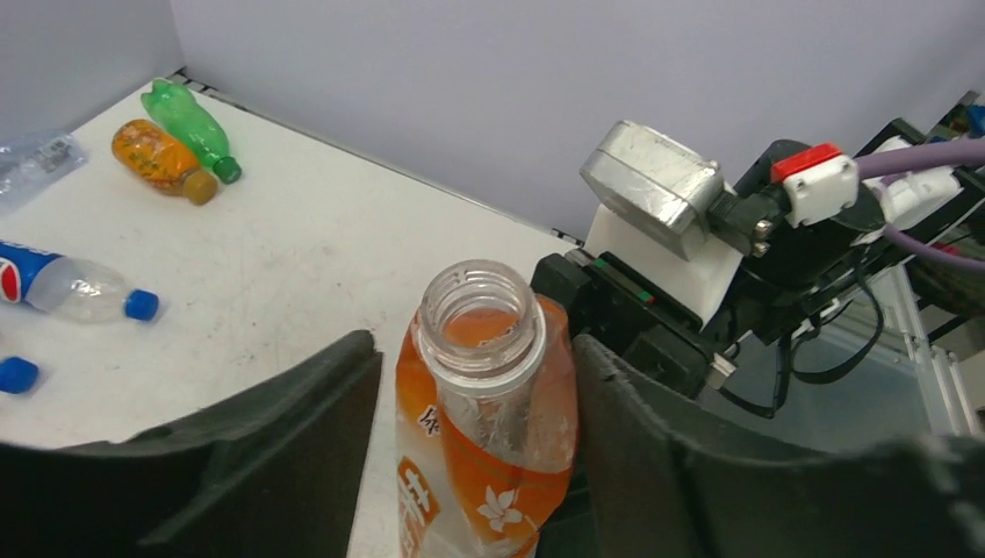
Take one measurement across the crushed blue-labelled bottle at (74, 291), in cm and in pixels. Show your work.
Actual size ≈ 6.0 cm
Endpoints: (69, 318), (82, 259)
Size in pixels = sqrt((82 - 69)^2 + (318 - 259)^2) = 60 px
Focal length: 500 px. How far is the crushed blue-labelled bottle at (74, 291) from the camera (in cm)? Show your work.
Depth = focal length * actual size / size in pixels = 500 * 6.0 / 60 = 50.0 cm
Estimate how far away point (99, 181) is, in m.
0.619
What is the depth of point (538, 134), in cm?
70.2
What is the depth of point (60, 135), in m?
0.606
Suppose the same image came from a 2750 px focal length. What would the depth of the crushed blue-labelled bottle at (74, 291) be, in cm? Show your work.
Depth = focal length * actual size / size in pixels = 2750 * 6.0 / 60 = 275.0 cm
